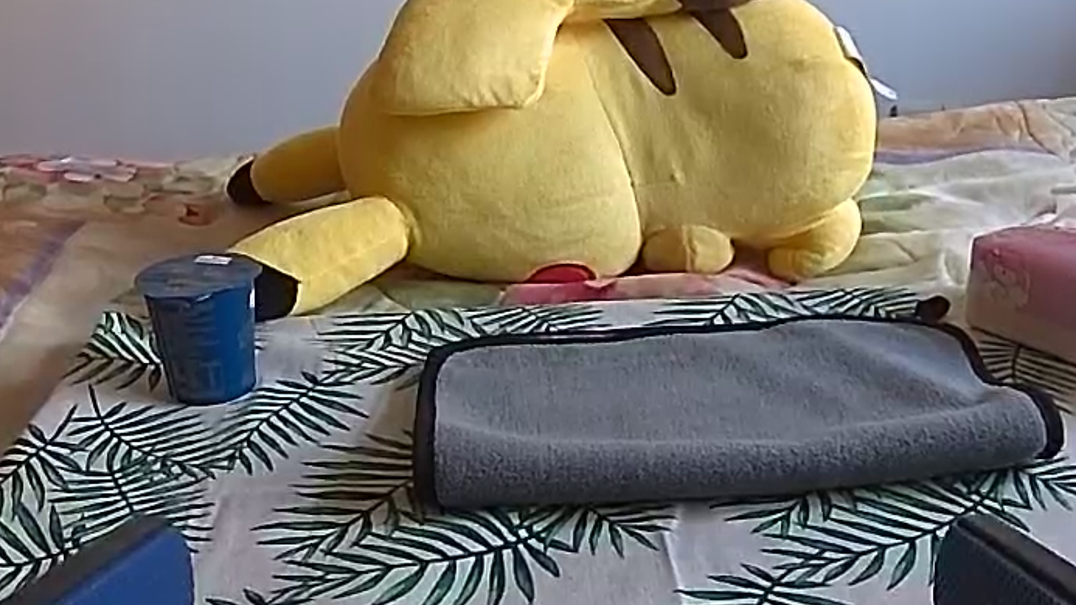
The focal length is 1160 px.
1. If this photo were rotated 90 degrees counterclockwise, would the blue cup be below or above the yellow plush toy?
below
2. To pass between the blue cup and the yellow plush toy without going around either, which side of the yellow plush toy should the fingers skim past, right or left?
left
